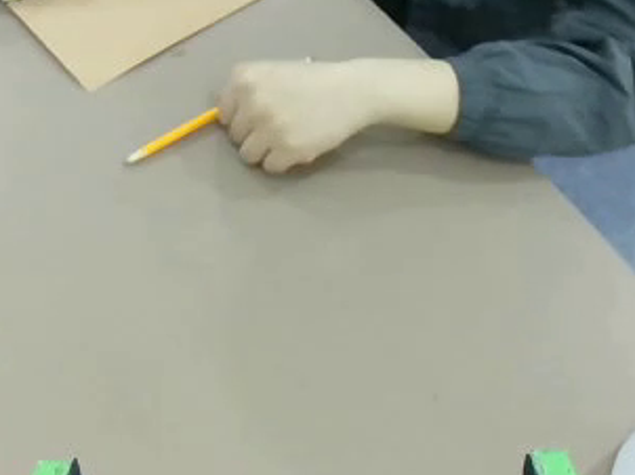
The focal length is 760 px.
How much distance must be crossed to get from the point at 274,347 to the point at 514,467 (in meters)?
0.18

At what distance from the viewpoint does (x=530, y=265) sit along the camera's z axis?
56.8cm

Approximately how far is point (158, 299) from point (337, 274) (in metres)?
0.13

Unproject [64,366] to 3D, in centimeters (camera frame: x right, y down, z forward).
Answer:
(-16.8, 8.5, 48.3)

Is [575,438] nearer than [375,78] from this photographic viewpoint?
Yes

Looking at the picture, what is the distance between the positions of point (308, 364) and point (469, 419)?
0.12m

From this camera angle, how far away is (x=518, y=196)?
60.0cm

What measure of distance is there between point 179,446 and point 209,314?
9.5cm

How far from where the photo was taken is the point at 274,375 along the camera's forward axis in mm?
500

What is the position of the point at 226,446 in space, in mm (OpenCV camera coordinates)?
(-58, 133, 471)

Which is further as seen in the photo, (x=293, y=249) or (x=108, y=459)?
(x=293, y=249)

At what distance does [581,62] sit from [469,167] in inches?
4.95

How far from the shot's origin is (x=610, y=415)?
514 mm

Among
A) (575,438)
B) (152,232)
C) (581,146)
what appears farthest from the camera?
(581,146)

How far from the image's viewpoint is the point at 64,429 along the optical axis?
462mm

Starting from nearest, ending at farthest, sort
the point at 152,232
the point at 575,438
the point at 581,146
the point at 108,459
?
the point at 108,459
the point at 575,438
the point at 152,232
the point at 581,146

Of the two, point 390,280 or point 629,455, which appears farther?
point 390,280

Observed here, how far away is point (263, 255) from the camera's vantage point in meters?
0.54

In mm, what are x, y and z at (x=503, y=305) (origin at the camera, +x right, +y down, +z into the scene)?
(137, 50, 547)

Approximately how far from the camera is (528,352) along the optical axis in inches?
20.93

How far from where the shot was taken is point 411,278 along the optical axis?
55.0 cm

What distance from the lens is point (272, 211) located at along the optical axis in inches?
22.20

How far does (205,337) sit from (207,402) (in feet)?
0.15
